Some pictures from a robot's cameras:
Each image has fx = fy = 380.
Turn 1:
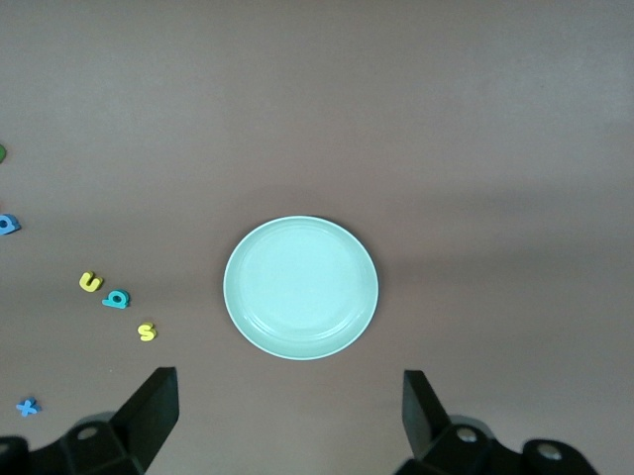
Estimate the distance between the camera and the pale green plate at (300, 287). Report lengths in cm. Maybe 51.7cm.
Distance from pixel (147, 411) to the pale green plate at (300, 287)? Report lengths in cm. Approximately 39.5cm.
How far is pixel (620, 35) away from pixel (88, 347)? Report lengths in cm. Straight line: 78.8cm.
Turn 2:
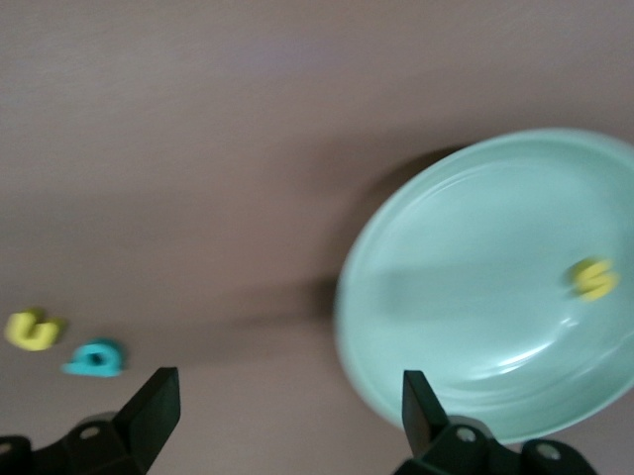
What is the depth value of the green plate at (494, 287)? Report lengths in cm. 23.6cm or so.
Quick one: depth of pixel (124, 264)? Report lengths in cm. 23.1cm.
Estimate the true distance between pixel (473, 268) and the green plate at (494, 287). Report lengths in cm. About 2.0cm apart.
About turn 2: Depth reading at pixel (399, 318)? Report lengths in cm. It's about 24.0cm away.
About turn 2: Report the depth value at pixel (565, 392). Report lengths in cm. Roughly 25.4cm from the viewpoint.
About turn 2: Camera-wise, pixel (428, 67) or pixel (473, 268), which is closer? It's pixel (428, 67).
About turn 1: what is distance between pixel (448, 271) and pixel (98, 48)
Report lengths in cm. I'd say 51.2cm.
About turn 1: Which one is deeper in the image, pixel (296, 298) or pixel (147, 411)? pixel (296, 298)
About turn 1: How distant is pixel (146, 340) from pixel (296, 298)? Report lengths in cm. About 22.8cm, straight-line.
